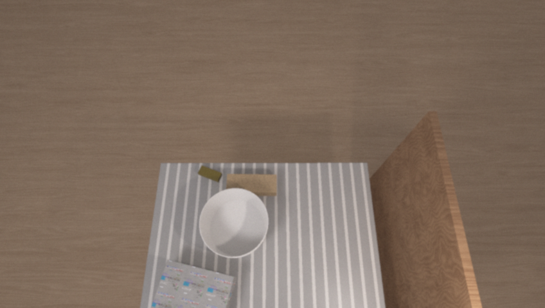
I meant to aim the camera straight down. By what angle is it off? around 23 deg
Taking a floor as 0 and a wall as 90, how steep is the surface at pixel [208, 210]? around 84 deg
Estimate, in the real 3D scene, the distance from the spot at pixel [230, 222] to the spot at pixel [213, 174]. around 17.1 cm
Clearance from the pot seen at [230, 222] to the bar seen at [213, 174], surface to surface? around 7.3 cm
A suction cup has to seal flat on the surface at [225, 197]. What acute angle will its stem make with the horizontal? around 7 deg
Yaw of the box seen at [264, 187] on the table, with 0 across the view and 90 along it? around 1 deg
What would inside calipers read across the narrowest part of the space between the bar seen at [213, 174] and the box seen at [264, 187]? around 2.5 cm
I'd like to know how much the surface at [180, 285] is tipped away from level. around 0 deg
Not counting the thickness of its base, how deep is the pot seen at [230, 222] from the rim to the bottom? around 9.7 cm
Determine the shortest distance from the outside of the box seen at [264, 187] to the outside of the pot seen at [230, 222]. around 0.9 cm
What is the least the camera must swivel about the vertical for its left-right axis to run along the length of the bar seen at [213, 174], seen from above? around 21 deg
